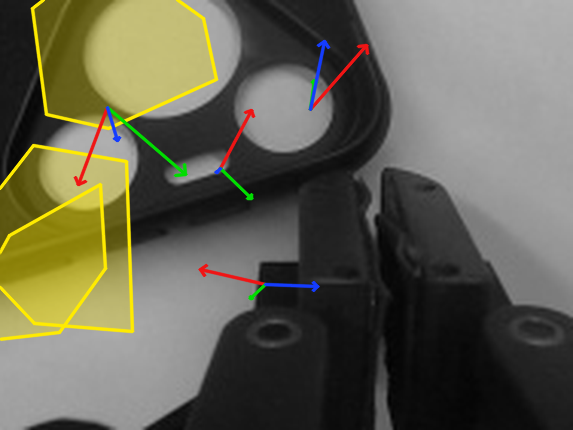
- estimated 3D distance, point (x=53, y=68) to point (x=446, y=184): 6.9 centimetres
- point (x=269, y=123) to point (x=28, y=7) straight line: 4.5 centimetres
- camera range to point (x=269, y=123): 10.4 centimetres
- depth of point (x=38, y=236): 9.9 centimetres
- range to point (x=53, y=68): 10.6 centimetres
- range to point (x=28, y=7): 11.0 centimetres
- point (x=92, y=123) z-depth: 10.4 centimetres
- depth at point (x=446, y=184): 11.7 centimetres
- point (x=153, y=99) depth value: 10.5 centimetres
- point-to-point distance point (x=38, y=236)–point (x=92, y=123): 1.9 centimetres
